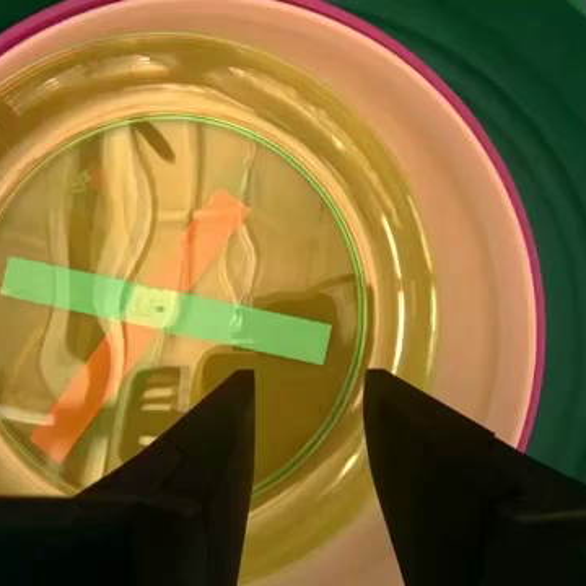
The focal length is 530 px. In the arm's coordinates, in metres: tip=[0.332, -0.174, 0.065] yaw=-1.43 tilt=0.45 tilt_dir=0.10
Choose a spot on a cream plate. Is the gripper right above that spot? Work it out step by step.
Cream plate: pixel (476, 261)
Where the gripper would land: (291, 379)
Offset right in the image ≈ 0.052 m
Offset up in the image ≈ 0.033 m
Image right, in the arm's axes = (cos(yaw), sin(yaw)) = (cos(-1.43), sin(-1.43)) = (0.140, -0.990)
Image up, in the arm's axes = (-sin(yaw), cos(yaw)) = (0.990, 0.140)
Move = offset right × image right + offset up × image up = 0.052 × (0.140, -0.990) + 0.033 × (0.990, 0.140) = (0.040, -0.047) m
New position = tip + move = (0.332, -0.174) + (0.040, -0.047) = (0.372, -0.221) m
Length of the move = √(0.040² + (-0.047)²) = 0.062 m
Lined up (within 0.02 m)? 0.062 ≥ 0.02, so no
